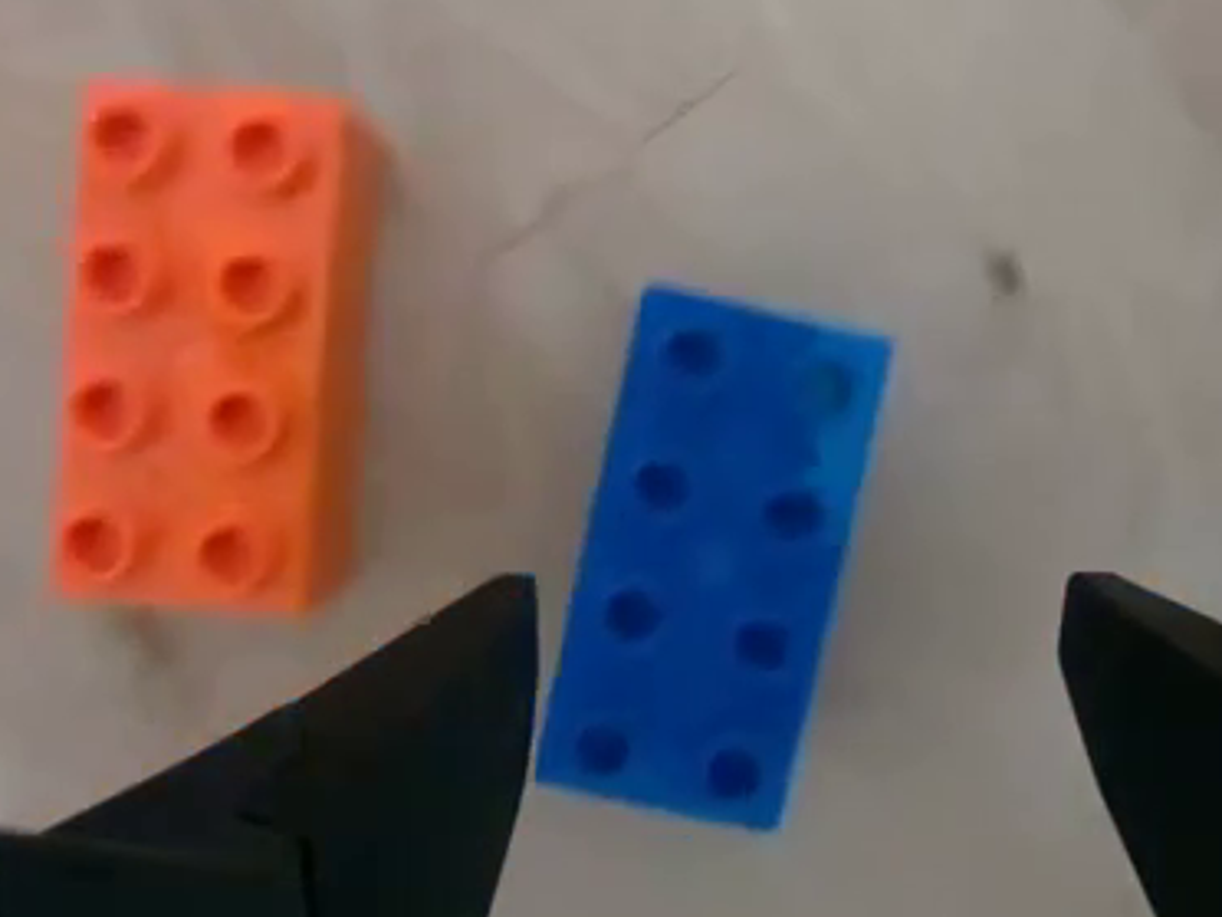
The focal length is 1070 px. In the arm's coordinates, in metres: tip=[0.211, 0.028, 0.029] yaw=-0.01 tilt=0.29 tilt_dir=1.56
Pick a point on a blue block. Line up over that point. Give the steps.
Blue block: at (721, 550)
Going straight down, the gripper lands at: (787, 587)
Offset right in the image ≈ -0.008 m
Offset up in the image ≈ 0.004 m
Image right, in the arm's axes = (cos(yaw), sin(yaw)) = (cos(-0.01), sin(-0.01)) = (1.000, -0.010)
Image up, in the arm's axes = (-sin(yaw), cos(yaw)) = (0.010, 1.000)
Move = offset right × image right + offset up × image up = -0.008 × (1.000, -0.010) + 0.004 × (0.010, 1.000) = (-0.008, 0.004) m
New position = tip + move = (0.211, 0.028) + (-0.008, 0.004) = (0.203, 0.032) m
Length of the move = √((-0.008)² + 0.004²) = 0.009 m
Lined up already (within 0.02 m)? 0.009 < 0.02, so yes
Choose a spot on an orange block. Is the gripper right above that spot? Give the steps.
Orange block: at (208, 346)
Going straight down, the gripper lands at: (787, 587)
Offset right in the image ≈ -0.066 m
Offset up in the image ≈ 0.027 m
Image right, in the arm's axes = (cos(yaw), sin(yaw)) = (cos(-0.01), sin(-0.01)) = (1.000, -0.010)
Image up, in the arm's axes = (-sin(yaw), cos(yaw)) = (0.010, 1.000)
Move = offset right × image right + offset up × image up = -0.066 × (1.000, -0.010) + 0.027 × (0.010, 1.000) = (-0.066, 0.028) m
New position = tip + move = (0.211, 0.028) + (-0.066, 0.028) = (0.145, 0.056) m
Length of the move = √((-0.066)² + 0.028²) = 0.072 m
Lined up (within 0.02 m)? 0.072 ≥ 0.02, so no
